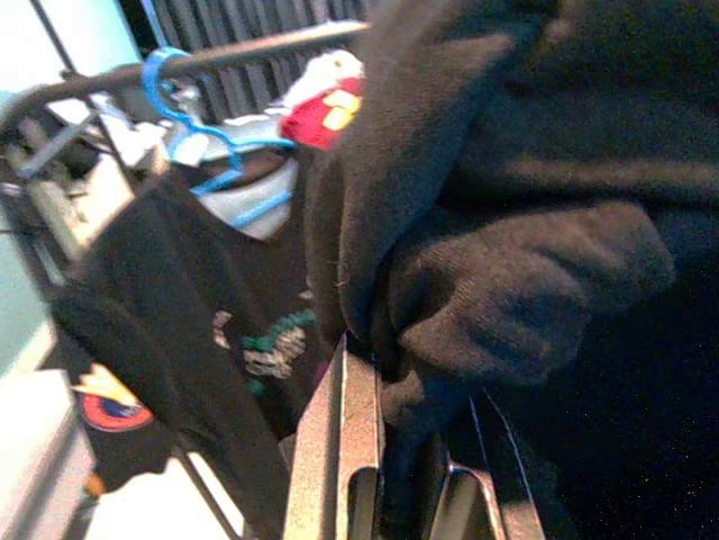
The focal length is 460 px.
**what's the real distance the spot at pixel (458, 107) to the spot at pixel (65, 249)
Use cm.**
It's about 50.0 centimetres.

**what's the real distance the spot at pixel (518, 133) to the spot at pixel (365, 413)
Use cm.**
It's about 5.3 centimetres.

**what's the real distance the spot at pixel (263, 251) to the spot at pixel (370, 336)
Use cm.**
It's about 41.5 centimetres.

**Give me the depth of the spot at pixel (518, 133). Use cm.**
Close to 7.7 centimetres.

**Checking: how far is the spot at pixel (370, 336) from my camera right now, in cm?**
Roughly 8.5 centimetres from the viewpoint.

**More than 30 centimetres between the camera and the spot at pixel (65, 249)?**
Yes.

